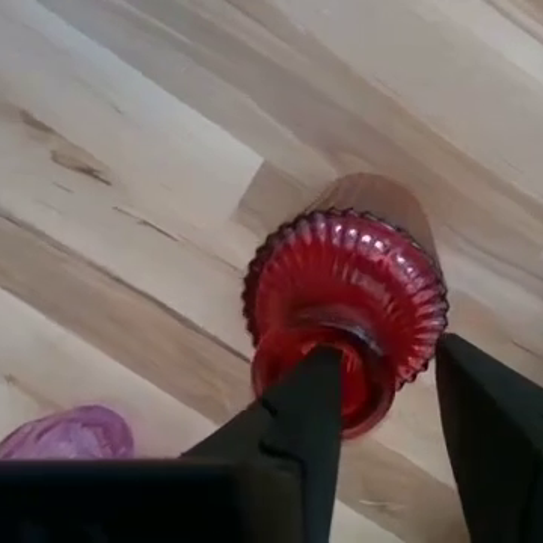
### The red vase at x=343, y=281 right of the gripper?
no

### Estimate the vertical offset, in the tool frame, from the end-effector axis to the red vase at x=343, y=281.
0.012 metres up

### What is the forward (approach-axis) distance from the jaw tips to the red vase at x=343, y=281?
0.014 metres

